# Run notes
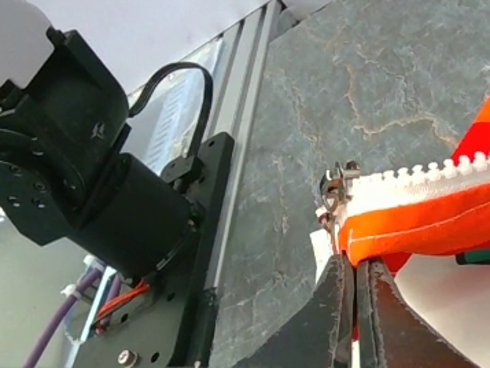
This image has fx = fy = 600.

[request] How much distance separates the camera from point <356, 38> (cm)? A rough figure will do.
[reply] Approximately 43 centimetres
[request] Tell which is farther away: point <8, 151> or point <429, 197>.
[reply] Point <8, 151>
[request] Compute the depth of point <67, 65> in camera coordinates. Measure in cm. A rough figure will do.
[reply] Approximately 33 centimetres
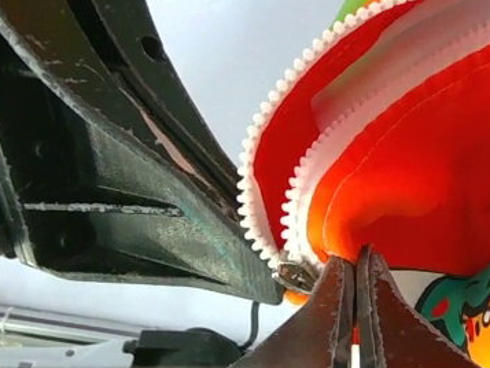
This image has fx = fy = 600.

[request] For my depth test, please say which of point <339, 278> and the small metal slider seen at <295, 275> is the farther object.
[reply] The small metal slider seen at <295, 275>
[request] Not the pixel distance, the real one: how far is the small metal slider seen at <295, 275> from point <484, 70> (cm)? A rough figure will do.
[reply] Approximately 7 centimetres
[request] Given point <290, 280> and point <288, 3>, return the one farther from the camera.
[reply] Point <288, 3>
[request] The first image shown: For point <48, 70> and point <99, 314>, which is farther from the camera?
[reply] Point <99, 314>
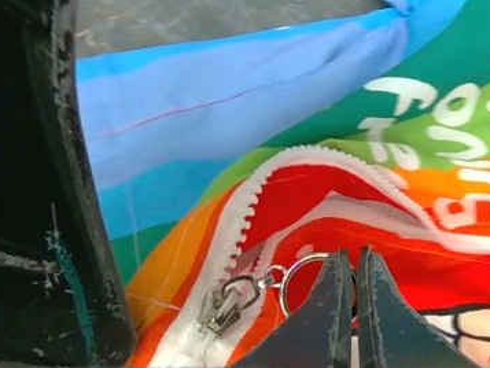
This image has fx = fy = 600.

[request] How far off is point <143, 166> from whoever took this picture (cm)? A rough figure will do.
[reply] Approximately 26 centimetres
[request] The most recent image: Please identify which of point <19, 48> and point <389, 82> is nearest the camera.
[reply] Point <19, 48>
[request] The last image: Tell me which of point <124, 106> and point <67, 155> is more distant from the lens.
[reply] Point <124, 106>
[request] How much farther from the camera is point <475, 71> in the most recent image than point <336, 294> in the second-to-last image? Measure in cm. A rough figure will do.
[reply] 14 centimetres
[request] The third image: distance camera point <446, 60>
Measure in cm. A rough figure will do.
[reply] Approximately 25 centimetres
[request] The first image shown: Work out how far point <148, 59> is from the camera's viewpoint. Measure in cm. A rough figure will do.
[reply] Approximately 69 centimetres
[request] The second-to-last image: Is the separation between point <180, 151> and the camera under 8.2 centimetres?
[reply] No
